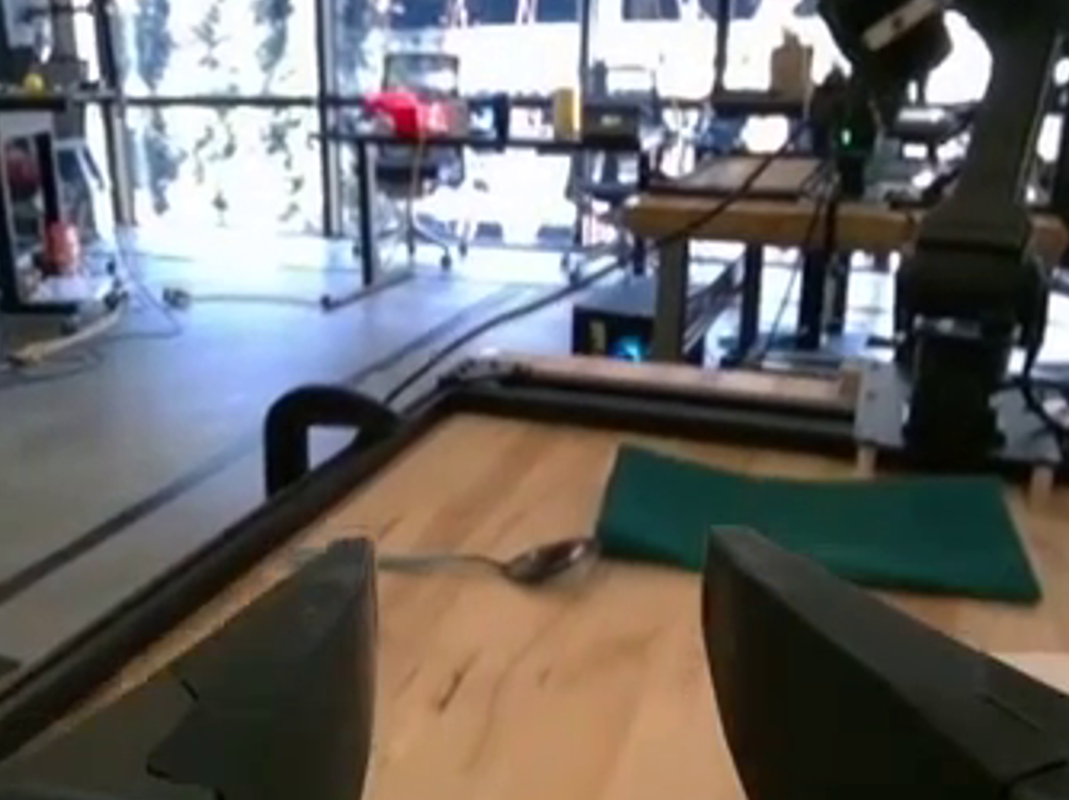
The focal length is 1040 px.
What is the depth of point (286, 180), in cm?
522.9
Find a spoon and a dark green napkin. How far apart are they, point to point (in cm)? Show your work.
Spoon: at (552, 558), depth ≈ 56.5 cm
Dark green napkin: at (916, 532), depth ≈ 58.3 cm
Difference in the image plane ≈ 20.8 cm
Depth difference = 58.3 - 56.5 = 1.8 cm
Distance = √(difference in the image plane² + depth difference²) = √(20.8² + 1.8²) = 20.9 cm
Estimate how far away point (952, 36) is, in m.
0.494
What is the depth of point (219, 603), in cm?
53.7
